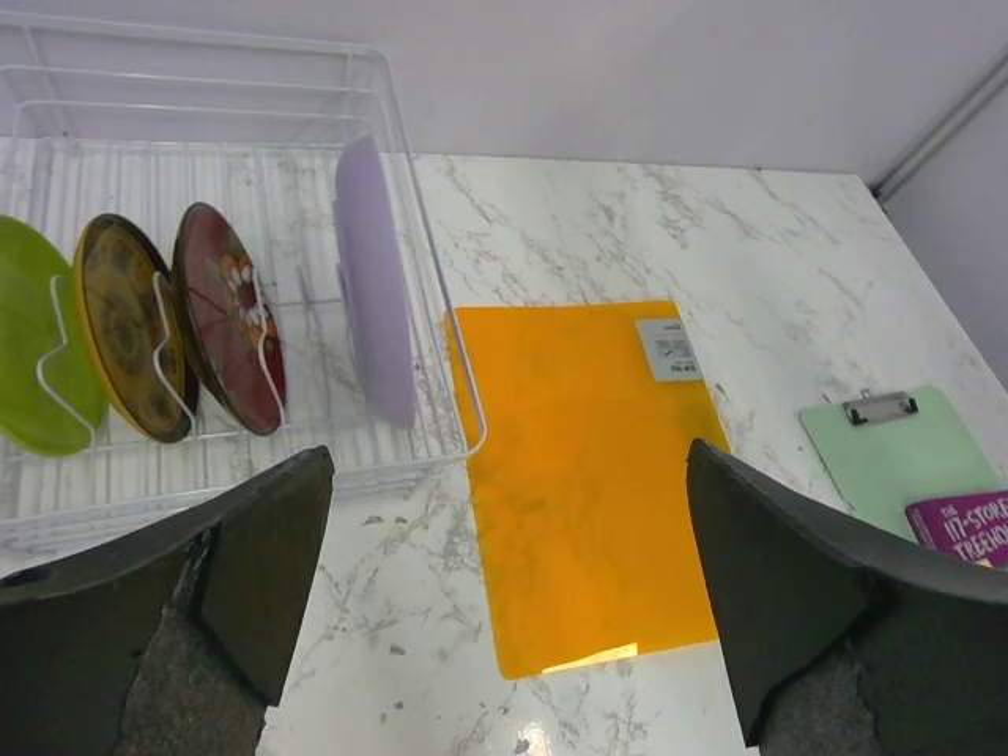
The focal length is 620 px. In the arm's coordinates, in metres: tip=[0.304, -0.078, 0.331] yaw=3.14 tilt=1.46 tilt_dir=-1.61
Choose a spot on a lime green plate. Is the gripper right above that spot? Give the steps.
Lime green plate: at (32, 364)
Going straight down, the gripper lands at: (392, 664)
Error right in the picture ≈ -0.229 m
Error up in the picture ≈ 0.137 m
Picture right, in the arm's axes = (cos(yaw), sin(yaw)) = (cos(3.14), sin(3.14)) = (-1.000, 0.002)
Picture up, in the arm's axes = (-sin(yaw), cos(yaw)) = (-0.002, -1.000)
Move = error right × picture right + error up × picture up = -0.229 × (-1.000, 0.002) + 0.137 × (-0.002, -1.000) = (0.229, -0.137) m
New position = tip + move = (0.304, -0.078) + (0.229, -0.137) = (0.533, -0.215) m
Distance to move = √(0.229² + (-0.137)²) = 0.267 m
Lined up (within 0.02 m)? 0.267 ≥ 0.02, so no
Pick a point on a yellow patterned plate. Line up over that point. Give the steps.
Yellow patterned plate: at (122, 331)
Going straight down, the gripper lands at: (392, 664)
Error right in the picture ≈ -0.196 m
Error up in the picture ≈ 0.175 m
Picture right, in the arm's axes = (cos(yaw), sin(yaw)) = (cos(3.14), sin(3.14)) = (-1.000, 0.002)
Picture up, in the arm's axes = (-sin(yaw), cos(yaw)) = (-0.002, -1.000)
Move = error right × picture right + error up × picture up = -0.196 × (-1.000, 0.002) + 0.175 × (-0.002, -1.000) = (0.196, -0.175) m
New position = tip + move = (0.304, -0.078) + (0.196, -0.175) = (0.500, -0.253) m
Distance to move = √(0.196² + (-0.175)²) = 0.263 m
Lined up before moving (within 0.02 m)? 0.263 ≥ 0.02, so no
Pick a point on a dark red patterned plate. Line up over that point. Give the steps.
Dark red patterned plate: at (227, 314)
Going straight down, the gripper lands at: (392, 664)
Error right in the picture ≈ -0.135 m
Error up in the picture ≈ 0.193 m
Picture right, in the arm's axes = (cos(yaw), sin(yaw)) = (cos(3.14), sin(3.14)) = (-1.000, 0.002)
Picture up, in the arm's axes = (-sin(yaw), cos(yaw)) = (-0.002, -1.000)
Move = error right × picture right + error up × picture up = -0.135 × (-1.000, 0.002) + 0.193 × (-0.002, -1.000) = (0.135, -0.193) m
New position = tip + move = (0.304, -0.078) + (0.135, -0.193) = (0.439, -0.271) m
Distance to move = √(0.135² + (-0.193)²) = 0.236 m
Lined up before moving (within 0.02 m)? 0.236 ≥ 0.02, so no
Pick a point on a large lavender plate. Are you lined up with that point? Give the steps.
Large lavender plate: at (375, 277)
Going straight down, the gripper lands at: (392, 664)
Error right in the picture ≈ -0.041 m
Error up in the picture ≈ 0.166 m
Picture right, in the arm's axes = (cos(yaw), sin(yaw)) = (cos(3.14), sin(3.14)) = (-1.000, 0.002)
Picture up, in the arm's axes = (-sin(yaw), cos(yaw)) = (-0.002, -1.000)
Move = error right × picture right + error up × picture up = -0.041 × (-1.000, 0.002) + 0.166 × (-0.002, -1.000) = (0.041, -0.166) m
New position = tip + move = (0.304, -0.078) + (0.041, -0.166) = (0.345, -0.244) m
Distance to move = √(0.041² + (-0.166)²) = 0.171 m
Lined up (within 0.02 m)? 0.171 ≥ 0.02, so no
